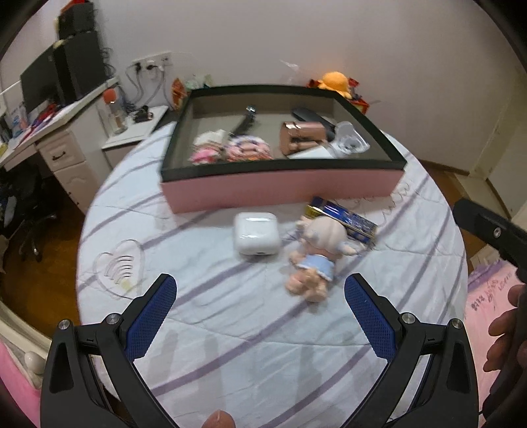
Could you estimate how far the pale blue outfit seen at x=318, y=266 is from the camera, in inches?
about 6.1 in

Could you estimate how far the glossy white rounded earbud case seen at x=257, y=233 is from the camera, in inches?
about 6.9 in

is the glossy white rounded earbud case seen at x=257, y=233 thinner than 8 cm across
yes

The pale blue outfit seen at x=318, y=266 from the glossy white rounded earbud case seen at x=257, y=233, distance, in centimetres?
about 5.9 cm

